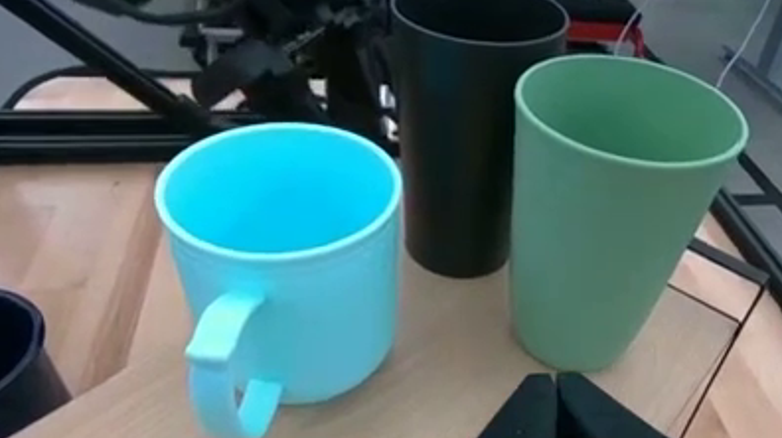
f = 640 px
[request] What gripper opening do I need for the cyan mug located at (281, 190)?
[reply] 73 mm
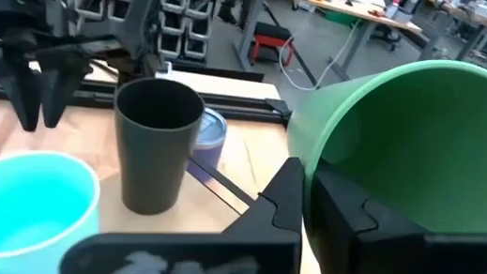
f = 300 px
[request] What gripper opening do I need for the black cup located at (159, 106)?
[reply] 64 mm
